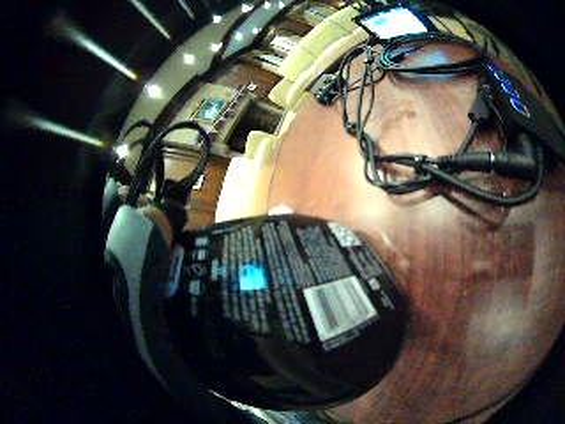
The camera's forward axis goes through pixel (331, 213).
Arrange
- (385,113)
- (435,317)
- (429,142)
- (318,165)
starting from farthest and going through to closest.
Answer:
(318,165) → (385,113) → (429,142) → (435,317)

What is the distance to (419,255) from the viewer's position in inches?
3.53

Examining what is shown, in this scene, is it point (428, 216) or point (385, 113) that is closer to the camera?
point (428, 216)

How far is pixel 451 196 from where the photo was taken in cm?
7.8

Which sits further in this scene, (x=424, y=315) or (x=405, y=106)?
(x=405, y=106)

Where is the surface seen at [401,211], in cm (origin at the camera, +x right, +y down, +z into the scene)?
(5.8, -0.2, 11.1)

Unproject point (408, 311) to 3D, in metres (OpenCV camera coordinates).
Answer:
(0.057, 0.072, 0.080)

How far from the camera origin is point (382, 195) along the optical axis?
0.129m

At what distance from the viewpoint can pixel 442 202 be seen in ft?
0.275

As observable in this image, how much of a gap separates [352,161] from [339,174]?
2.4 centimetres

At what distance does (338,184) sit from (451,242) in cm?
14.0

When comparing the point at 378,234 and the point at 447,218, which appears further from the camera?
the point at 378,234

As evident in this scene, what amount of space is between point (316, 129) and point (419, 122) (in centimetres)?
20.8

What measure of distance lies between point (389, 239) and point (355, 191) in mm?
66

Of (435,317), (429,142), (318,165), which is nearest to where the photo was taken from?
(435,317)

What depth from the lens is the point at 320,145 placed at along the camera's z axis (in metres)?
0.232

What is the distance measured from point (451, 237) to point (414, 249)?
0.097 ft

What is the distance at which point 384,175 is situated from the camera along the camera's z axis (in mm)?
122

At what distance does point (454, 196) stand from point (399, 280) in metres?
0.073

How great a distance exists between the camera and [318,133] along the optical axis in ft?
0.813

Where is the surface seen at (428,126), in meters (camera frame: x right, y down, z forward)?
(0.089, -0.080, 0.096)

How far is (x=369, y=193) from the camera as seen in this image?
0.140m

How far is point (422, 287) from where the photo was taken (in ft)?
0.260
